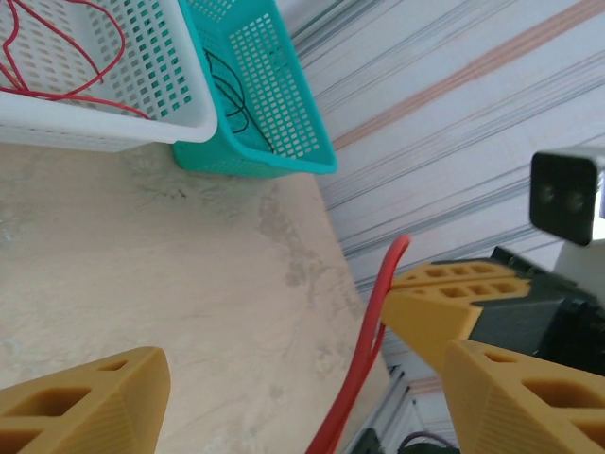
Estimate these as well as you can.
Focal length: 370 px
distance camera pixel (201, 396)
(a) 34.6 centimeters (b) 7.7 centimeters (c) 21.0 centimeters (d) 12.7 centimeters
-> (a)
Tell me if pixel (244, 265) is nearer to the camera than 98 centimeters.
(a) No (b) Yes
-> (b)
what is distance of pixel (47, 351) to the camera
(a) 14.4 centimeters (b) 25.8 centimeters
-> (b)
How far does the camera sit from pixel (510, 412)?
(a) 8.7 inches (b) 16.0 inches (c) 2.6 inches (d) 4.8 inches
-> (c)
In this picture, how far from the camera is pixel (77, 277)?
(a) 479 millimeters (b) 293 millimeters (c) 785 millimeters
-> (b)
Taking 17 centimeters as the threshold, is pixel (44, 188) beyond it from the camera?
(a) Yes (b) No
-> (a)
